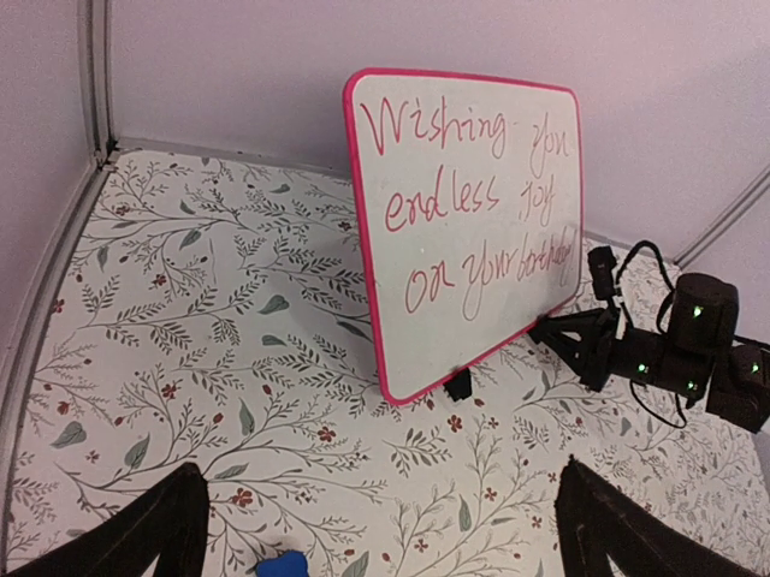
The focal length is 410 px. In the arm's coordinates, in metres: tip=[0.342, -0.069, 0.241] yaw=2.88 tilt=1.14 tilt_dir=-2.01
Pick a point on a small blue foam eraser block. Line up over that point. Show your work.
Small blue foam eraser block: at (292, 558)
Going straight down, the gripper lands at: (273, 527)
Gap right in the image ≈ 0.013 m
Gap up in the image ≈ -0.022 m
Image right, in the arm's axes = (cos(yaw), sin(yaw)) = (cos(2.88), sin(2.88)) = (-0.966, 0.259)
Image up, in the arm's axes = (-sin(yaw), cos(yaw)) = (-0.259, -0.966)
Move = gap right * image right + gap up * image up = 0.013 * (-0.966, 0.259) + (-0.022) * (-0.259, -0.966) = (-0.007, 0.025) m
Goal = tip + move = (0.342, -0.069) + (-0.007, 0.025) = (0.335, -0.044) m
Distance to move = sqrt((-0.007)^2 + 0.025^2) = 0.026 m
Already lined up (within 0.02 m)? 0.026 >= 0.02, so no
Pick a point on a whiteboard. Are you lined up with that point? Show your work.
Whiteboard: at (466, 161)
Going straight down, the gripper lands at: (273, 527)
Gap right in the image ≈ 0.102 m
Gap up in the image ≈ 0.276 m
Image right, in the arm's axes = (cos(yaw), sin(yaw)) = (cos(2.88), sin(2.88)) = (-0.966, 0.259)
Image up, in the arm's axes = (-sin(yaw), cos(yaw)) = (-0.259, -0.966)
Move = gap right * image right + gap up * image up = 0.102 * (-0.966, 0.259) + 0.276 * (-0.259, -0.966) = (-0.170, -0.240) m
Goal = tip + move = (0.342, -0.069) + (-0.170, -0.240) = (0.172, -0.309) m
Distance to move = sqrt((-0.170)^2 + (-0.240)^2) = 0.294 m
Lined up (within 0.02 m)? 0.294 >= 0.02, so no
